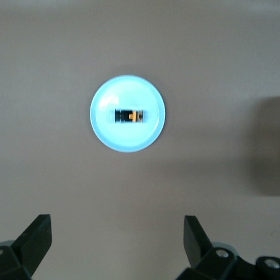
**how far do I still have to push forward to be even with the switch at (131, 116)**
Looking down the gripper's axis, the fingertips are behind the switch at (131, 116) by 15.2 in.

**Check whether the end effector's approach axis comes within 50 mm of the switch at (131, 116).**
no

